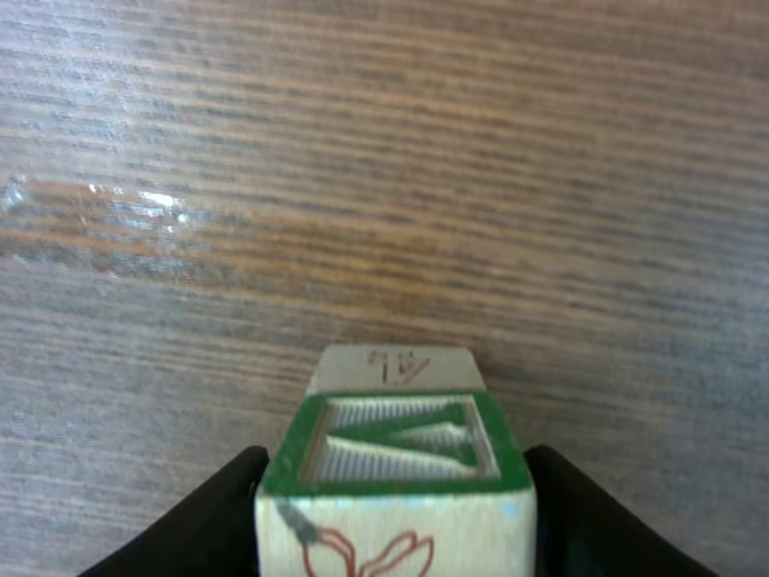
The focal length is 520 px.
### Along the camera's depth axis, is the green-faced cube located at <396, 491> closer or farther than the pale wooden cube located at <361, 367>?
closer

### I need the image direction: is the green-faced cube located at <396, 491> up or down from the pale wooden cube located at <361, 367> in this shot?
down

